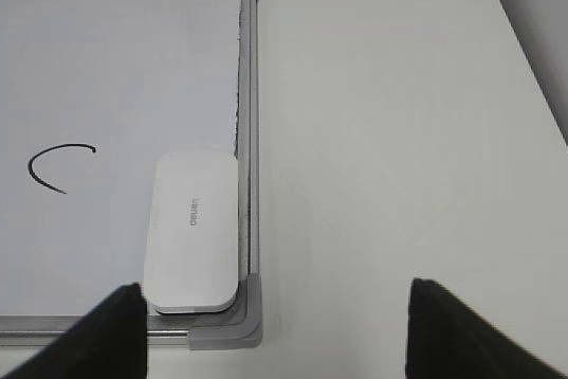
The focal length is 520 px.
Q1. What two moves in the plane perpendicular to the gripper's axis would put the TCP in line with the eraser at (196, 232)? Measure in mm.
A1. 51 mm left; 86 mm down

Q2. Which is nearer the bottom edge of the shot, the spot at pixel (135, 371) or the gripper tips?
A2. the spot at pixel (135, 371)

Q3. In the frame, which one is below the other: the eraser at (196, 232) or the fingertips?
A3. the fingertips

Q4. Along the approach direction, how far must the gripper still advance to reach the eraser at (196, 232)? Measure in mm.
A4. 215 mm

